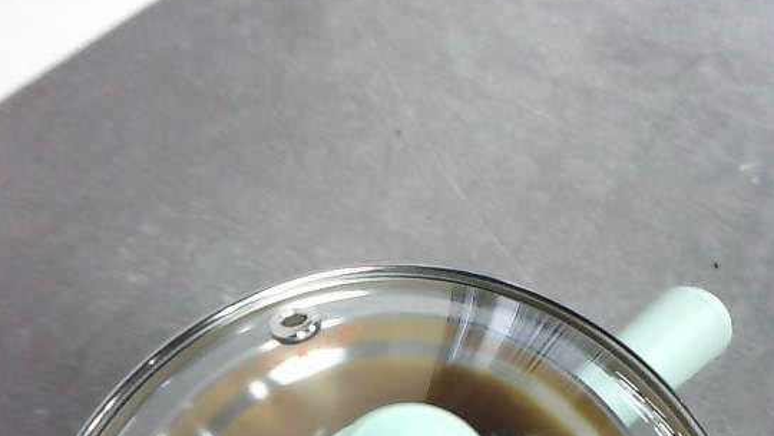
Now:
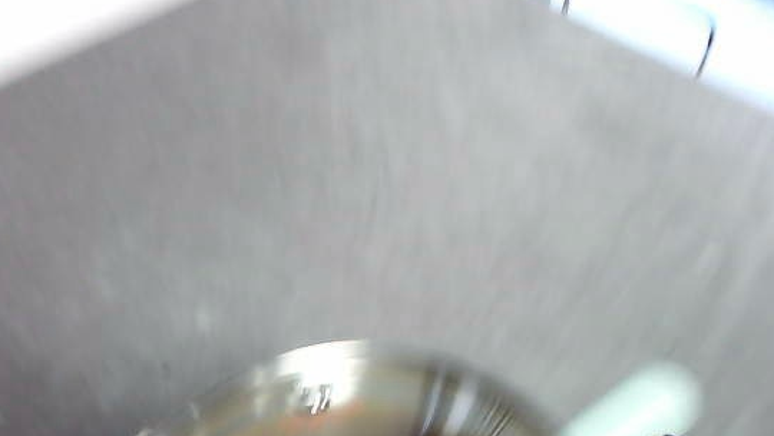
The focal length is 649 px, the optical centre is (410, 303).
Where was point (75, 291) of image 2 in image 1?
[101, 283]
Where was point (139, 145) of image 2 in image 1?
[149, 132]
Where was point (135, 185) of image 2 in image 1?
[148, 172]
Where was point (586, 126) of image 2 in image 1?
[605, 48]
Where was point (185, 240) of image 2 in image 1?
[202, 219]
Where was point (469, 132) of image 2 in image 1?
[480, 72]
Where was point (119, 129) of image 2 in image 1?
[128, 120]
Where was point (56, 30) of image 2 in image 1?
[57, 31]
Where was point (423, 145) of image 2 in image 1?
[433, 92]
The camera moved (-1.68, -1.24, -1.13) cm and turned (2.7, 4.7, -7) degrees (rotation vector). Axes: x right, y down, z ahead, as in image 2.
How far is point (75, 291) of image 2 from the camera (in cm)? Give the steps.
Match in image 1: (101, 283)
Lens distortion: small
Corrected for the turn = (101, 283) rotated by (-2.7, -4.7, 7) degrees = (37, 271)
Disparity in x = 37 - 75 = -38 px
Pixels from centre = 37 - 410 = -373 px
Depth = (focal length * move right - pixels from centre * move ahead) / disparity = (649 * (-1.68) - (-373) * (-1.13)) / (-38) = (-1090.32 - 421.49) / (-38) = -1511.81 / (-38) = 39.8 cm
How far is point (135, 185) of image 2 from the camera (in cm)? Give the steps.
Match in image 1: (148, 172)
Lens distortion: small
Corrected for the turn = (148, 172) rotated by (-2.7, -4.7, 7) degrees = (104, 164)
Disparity in x = 104 - 135 = -31 px
Pixels from centre = 104 - 410 = -306 px
Depth = (focal length * move right - pixels from centre * move ahead) / disparity = (649 * (-1.68) - (-306) * (-1.13)) / (-31) = (-1090.32 - 345.78) / (-31) = -1436.1 / (-31) = 46.3 cm
